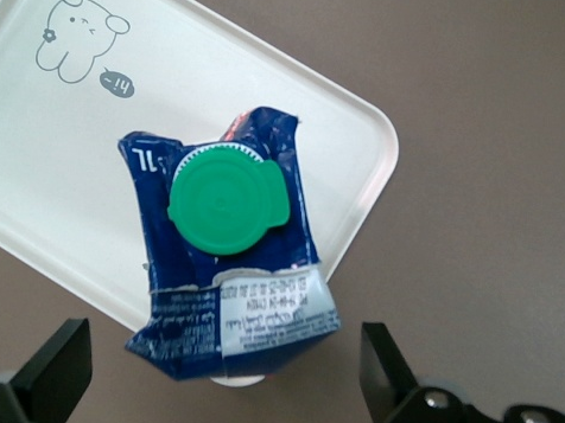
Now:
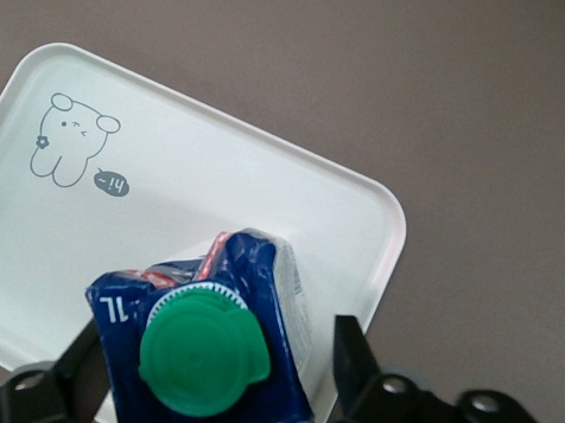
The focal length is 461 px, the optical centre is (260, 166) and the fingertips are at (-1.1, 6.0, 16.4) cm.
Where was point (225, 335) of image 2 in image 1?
[251, 182]
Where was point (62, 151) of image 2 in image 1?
[69, 46]
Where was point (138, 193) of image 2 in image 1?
[142, 96]
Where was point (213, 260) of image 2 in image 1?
[237, 127]
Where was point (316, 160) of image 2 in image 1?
[319, 81]
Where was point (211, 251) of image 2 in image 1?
[234, 123]
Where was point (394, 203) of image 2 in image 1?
[390, 129]
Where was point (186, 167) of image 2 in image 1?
[193, 75]
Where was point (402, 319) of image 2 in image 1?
[383, 238]
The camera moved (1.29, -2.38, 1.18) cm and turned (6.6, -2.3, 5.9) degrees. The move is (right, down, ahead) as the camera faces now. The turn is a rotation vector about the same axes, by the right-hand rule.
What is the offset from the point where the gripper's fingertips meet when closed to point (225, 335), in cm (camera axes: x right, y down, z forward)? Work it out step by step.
In image 1: (251, 182)
Lens distortion: small
With the camera's turn undone = (251, 182) rotated by (-6.6, 2.3, -5.9) degrees = (274, 235)
Shift in y = 235 - 335 = -100 px
Pixels from centre = 235 - 166 = 69 px
Depth = (focal length · move down - pixels from centre · move ahead) / shift = (461 · (-2.38) - 69 · 1.18) / (-100) = (-1097.18 - 81.42) / (-100) = -1178.6 / (-100) = 11.8 cm
Right of the camera = (x - centre x) · depth / focal length = (225 - 260) · 11.8 / 461 = -0.9 cm
Down from the camera = (y - centre y) · depth / focal length = (335 - 166) · 11.8 / 461 = 4.3 cm
From the fingertips = (right, down, depth) - fingertips = (-0.9, 4.3, 11.8) - (-1.1, 6.0, 16.4) = (0.2, -1.7, -4.6) cm
Would closing now pinch that exact spot? no
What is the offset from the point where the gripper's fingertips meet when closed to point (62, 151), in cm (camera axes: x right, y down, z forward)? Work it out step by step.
In image 1: (69, 46)
Lens distortion: small
With the camera's turn undone = (69, 46) rotated by (-6.6, 2.3, -5.9) degrees = (86, 121)
Shift in y = 121 - 151 = -30 px
Pixels from centre = 121 - 166 = -45 px
Depth = (focal length · move down - pixels from centre · move ahead) / shift = (461 · (-2.38) - (-45) · 1.18) / (-30) = (-1097.18 - (-53.1)) / (-30) = -1044.08 / (-30) = 34.8 cm
Right of the camera = (x - centre x) · depth / focal length = (62 - 260) · 34.8 / 461 = -14.9 cm
Down from the camera = (y - centre y) · depth / focal length = (151 - 166) · 34.8 / 461 = -1.1 cm
From the fingertips = (right, down, depth) - fingertips = (-14.9, -1.1, 34.8) - (-1.1, 6.0, 16.4) = (-13.8, -7.1, 18.4) cm
Would closing now pinch that exact spot? no
